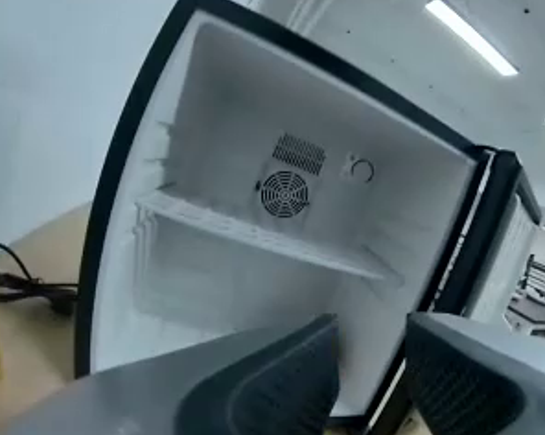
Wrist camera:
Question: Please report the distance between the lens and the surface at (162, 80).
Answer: 0.235m

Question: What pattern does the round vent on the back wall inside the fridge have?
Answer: Concentric rings with radial spokes

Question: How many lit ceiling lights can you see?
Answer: There is one lit ceiling light.

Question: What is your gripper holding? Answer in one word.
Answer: Nothing

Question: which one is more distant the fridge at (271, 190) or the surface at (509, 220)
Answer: the fridge at (271, 190)

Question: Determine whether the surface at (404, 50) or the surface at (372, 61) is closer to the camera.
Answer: the surface at (404, 50)

